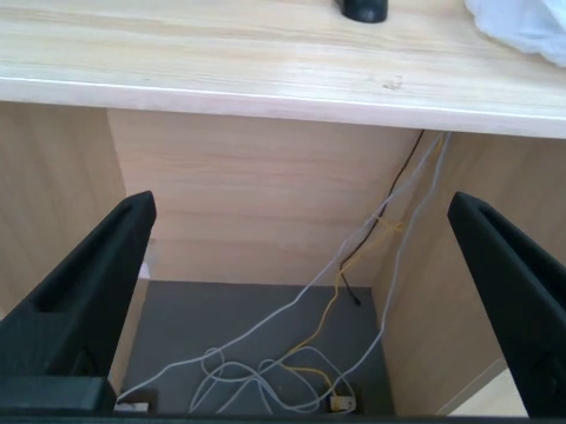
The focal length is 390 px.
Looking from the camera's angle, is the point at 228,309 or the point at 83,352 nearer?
the point at 83,352

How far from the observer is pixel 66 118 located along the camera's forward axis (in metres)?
0.638

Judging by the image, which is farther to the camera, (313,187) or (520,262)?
(313,187)

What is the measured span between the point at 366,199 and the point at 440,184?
0.637 feet

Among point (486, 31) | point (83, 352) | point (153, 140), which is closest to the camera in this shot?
point (83, 352)

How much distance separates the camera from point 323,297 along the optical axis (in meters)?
1.210

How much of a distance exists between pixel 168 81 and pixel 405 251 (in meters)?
0.849

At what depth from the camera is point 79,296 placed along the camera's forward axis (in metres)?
0.084

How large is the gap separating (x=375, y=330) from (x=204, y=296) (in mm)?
530

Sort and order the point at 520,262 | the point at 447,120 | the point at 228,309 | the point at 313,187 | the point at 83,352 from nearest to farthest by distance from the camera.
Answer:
1. the point at 83,352
2. the point at 520,262
3. the point at 447,120
4. the point at 313,187
5. the point at 228,309

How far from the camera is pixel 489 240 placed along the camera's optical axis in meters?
0.111

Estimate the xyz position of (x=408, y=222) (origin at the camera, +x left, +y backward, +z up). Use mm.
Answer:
(-319, -1006, -27)

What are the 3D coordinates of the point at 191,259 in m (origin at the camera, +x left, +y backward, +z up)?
(0.279, -1.143, -0.144)

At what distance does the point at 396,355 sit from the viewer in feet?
3.450

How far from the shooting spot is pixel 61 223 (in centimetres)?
62.6

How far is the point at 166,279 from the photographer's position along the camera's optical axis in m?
1.206

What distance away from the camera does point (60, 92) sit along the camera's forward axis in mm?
297

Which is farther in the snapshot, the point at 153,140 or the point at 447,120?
the point at 153,140

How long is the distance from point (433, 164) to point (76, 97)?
0.764 m

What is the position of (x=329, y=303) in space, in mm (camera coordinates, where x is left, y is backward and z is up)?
(-138, -1201, -286)

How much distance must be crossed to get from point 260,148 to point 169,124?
203mm

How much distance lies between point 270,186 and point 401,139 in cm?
32.3

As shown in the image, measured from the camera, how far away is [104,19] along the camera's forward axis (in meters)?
0.360
